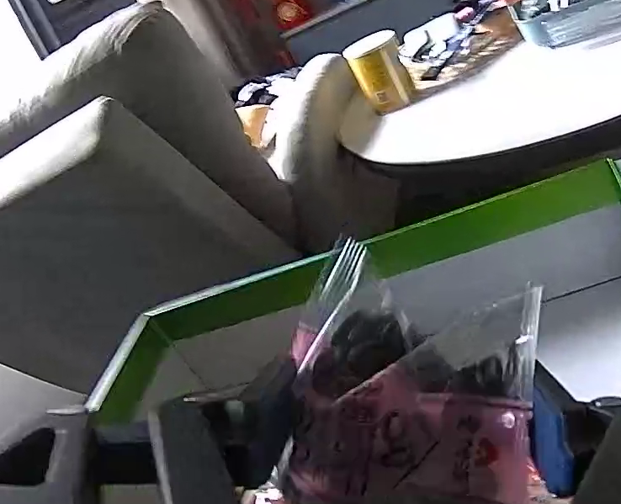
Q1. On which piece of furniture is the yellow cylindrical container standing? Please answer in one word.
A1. Table

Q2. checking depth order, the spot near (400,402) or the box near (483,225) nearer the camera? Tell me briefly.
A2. The spot near (400,402) is closer to the camera.

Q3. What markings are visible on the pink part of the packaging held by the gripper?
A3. The pink part bears dark printed characters or lettering.

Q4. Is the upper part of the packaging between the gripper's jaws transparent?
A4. Yes, it is transparent.

